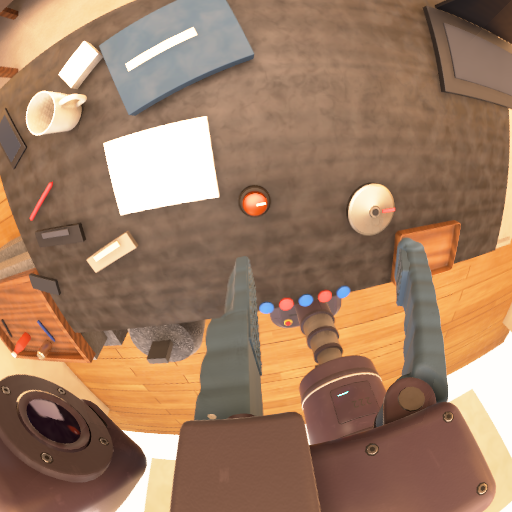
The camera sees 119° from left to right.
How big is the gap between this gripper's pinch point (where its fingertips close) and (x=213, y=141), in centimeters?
32.5

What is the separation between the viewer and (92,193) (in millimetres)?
444

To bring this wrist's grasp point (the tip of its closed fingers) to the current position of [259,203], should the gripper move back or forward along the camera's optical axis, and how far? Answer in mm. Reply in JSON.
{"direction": "forward", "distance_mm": 243}

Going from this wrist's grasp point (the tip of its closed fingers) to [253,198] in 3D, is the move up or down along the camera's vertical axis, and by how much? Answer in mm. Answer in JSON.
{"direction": "up", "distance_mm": 120}

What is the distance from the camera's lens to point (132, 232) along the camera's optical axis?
0.49m

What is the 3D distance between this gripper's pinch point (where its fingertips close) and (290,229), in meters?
0.33

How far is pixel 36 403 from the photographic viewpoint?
0.138ft

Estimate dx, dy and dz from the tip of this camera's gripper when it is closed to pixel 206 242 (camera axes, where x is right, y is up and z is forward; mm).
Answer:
(-103, 43, 313)

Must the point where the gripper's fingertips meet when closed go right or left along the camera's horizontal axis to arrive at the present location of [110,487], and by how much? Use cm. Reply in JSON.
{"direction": "left", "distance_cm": 3.8}

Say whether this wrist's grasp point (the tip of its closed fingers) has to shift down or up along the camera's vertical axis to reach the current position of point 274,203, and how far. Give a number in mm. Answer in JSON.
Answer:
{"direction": "up", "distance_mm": 120}

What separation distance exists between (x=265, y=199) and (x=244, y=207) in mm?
42

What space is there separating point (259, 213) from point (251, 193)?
41 millimetres

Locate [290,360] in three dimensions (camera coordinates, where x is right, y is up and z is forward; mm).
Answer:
(276, -837, 1836)

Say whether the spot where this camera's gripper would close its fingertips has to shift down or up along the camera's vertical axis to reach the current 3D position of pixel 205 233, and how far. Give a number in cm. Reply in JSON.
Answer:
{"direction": "up", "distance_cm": 6.2}

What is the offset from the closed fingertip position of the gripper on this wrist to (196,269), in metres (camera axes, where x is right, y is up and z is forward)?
(-0.132, -0.016, 0.342)

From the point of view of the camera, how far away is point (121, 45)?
286 millimetres

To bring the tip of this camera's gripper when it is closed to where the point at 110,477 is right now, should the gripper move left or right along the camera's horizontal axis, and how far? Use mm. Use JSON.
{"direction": "left", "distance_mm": 39}

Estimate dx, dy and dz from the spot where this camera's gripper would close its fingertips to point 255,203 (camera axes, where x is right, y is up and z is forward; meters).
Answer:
(0.002, 0.112, 0.244)

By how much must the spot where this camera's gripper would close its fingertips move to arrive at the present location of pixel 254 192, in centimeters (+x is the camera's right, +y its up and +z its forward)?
(0.0, 13.2, 24.1)
